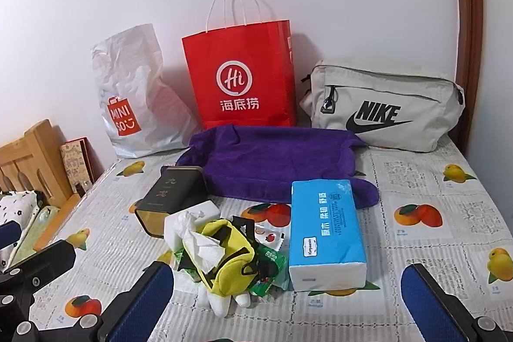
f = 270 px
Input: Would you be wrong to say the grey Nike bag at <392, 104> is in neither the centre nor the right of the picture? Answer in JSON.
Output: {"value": "yes"}
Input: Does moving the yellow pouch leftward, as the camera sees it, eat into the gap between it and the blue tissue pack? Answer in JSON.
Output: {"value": "no"}
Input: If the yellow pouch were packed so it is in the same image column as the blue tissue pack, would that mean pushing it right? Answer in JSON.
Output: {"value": "yes"}
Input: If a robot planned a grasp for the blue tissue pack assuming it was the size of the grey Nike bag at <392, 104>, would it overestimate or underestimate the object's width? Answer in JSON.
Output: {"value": "overestimate"}
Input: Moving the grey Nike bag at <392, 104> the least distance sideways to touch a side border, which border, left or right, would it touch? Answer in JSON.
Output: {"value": "right"}
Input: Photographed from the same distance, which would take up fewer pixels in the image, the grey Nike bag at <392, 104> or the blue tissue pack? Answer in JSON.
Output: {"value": "the blue tissue pack"}
